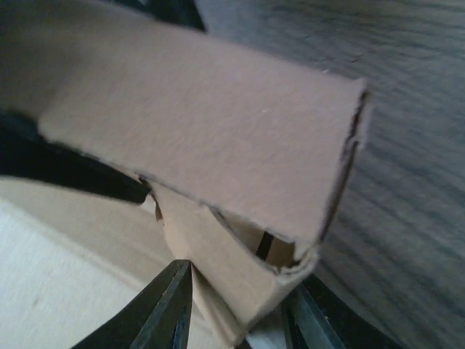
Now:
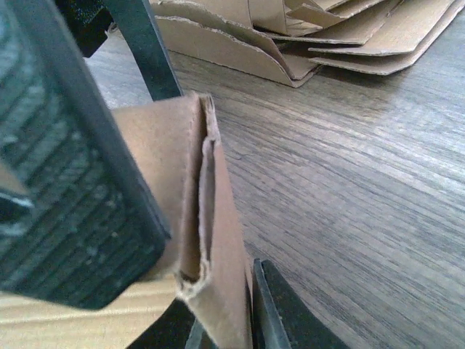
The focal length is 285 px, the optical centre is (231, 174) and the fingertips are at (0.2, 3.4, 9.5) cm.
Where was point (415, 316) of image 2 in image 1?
out of view
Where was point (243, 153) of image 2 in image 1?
[358, 54]
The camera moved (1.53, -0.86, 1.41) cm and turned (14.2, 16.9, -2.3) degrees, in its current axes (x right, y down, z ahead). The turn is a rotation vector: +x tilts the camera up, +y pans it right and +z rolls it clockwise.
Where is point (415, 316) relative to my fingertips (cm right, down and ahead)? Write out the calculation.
Same point in image 1: out of view, so can't triangulate
Depth by eye ~ 11.0 cm
Right of the camera ~ 7.2 cm
Down from the camera ~ 5.6 cm
Offset = (right, down, depth) - fingertips = (7.2, 5.6, 11.0) - (0.2, 3.4, 9.5) = (7.0, 2.2, 1.5) cm
Would the fingertips close on that exact spot? no
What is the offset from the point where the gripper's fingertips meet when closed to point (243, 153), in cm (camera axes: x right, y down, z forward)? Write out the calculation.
Same point in image 1: (358, 54)
Lens distortion: small, but the shift is too small to rely on once the turn is undone
Depth by eye ~ 18.8 cm
Right of the camera = (x - centre x) * depth / focal length = (243 - 231) * 18.8 / 285 = 0.8 cm
Down from the camera = (y - centre y) * depth / focal length = (153 - 174) * 18.8 / 285 = -1.4 cm
Offset = (right, down, depth) - fingertips = (0.8, -1.4, 18.8) - (0.2, 3.4, 9.5) = (0.6, -4.8, 9.3) cm
Would the fingertips close on that exact spot? no
